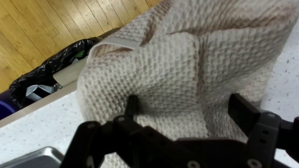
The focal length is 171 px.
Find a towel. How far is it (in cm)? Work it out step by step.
Position in the image: (173, 76)
Edges: (82, 71), (271, 71)
Size in pixels = 271 - 82 = 189 px
Actual size ≈ 15.2 cm
Depth = focal length · actual size / size in pixels = 171 · 15.2 / 189 = 13.8 cm
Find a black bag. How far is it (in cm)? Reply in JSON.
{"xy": [53, 61], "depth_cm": 51.8}
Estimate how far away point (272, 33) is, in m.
0.115
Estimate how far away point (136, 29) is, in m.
0.125
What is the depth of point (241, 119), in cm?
14.0
